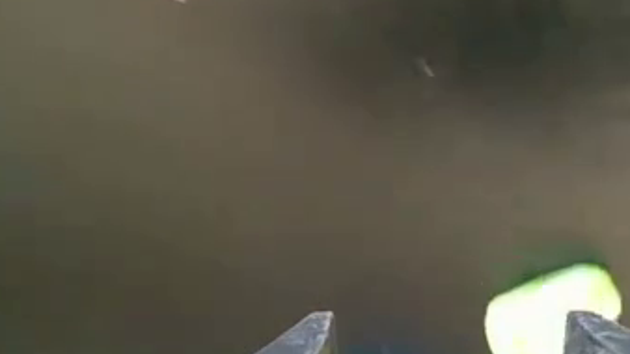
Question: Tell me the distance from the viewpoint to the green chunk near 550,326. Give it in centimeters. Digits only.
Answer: 17

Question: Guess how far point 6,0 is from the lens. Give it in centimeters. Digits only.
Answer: 19

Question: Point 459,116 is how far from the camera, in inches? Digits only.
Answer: 7

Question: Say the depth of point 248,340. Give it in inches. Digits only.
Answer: 8

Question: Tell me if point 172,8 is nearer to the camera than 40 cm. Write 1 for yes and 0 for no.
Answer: 1

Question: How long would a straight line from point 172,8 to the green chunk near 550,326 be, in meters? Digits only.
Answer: 0.14

